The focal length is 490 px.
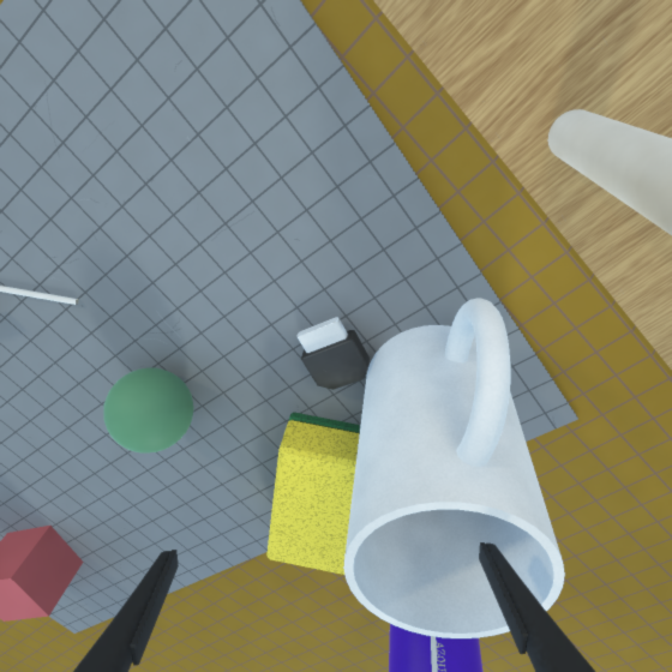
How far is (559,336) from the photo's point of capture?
22.8 cm

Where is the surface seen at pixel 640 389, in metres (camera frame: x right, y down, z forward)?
(0.147, 0.026, 0.237)

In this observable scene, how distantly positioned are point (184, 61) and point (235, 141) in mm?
33

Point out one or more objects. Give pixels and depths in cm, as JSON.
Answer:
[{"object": "sponge", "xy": [313, 492], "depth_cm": 25.3}, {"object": "mug", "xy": [437, 472], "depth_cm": 15.1}, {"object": "cube", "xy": [34, 573], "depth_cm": 32.5}, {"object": "ball", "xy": [148, 411], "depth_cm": 23.0}, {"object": "plug", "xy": [333, 354], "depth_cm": 23.2}]

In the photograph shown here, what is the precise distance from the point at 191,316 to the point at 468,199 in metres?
0.141

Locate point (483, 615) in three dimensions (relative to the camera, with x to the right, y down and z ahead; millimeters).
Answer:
(52, 98, 173)

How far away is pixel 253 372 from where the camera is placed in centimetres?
25.7

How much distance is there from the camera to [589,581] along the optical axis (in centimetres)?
30.9

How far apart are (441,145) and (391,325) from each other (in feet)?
0.269

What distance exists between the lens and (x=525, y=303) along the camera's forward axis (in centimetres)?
22.2

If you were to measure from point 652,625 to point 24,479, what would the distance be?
42.4 centimetres

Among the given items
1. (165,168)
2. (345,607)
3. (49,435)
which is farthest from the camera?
(345,607)

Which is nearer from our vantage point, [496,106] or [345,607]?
[345,607]

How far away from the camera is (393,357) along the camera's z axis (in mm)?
221

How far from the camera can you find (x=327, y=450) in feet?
0.803

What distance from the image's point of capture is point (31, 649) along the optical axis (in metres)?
0.446

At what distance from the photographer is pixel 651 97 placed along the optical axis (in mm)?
903

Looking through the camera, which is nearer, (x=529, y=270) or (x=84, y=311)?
(x=529, y=270)
